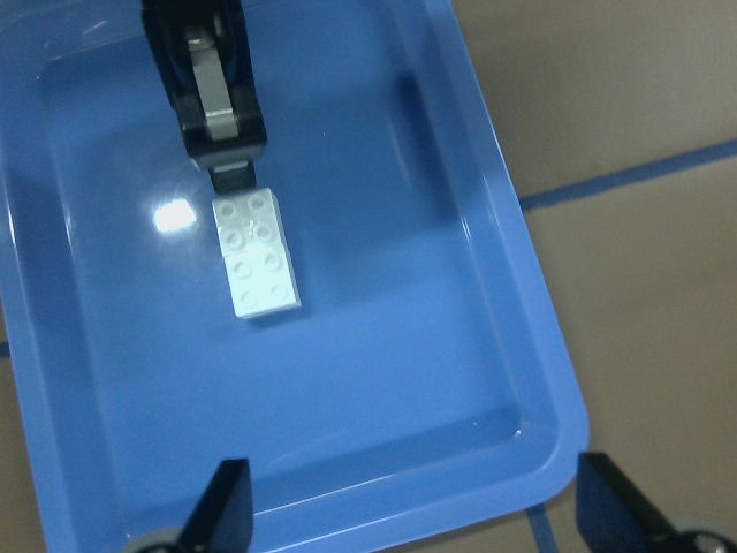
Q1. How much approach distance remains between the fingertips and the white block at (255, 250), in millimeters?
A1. 125mm.

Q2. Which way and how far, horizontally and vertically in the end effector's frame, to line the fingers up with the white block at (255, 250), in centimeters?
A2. Left: 7.2cm / up: 5.8cm.

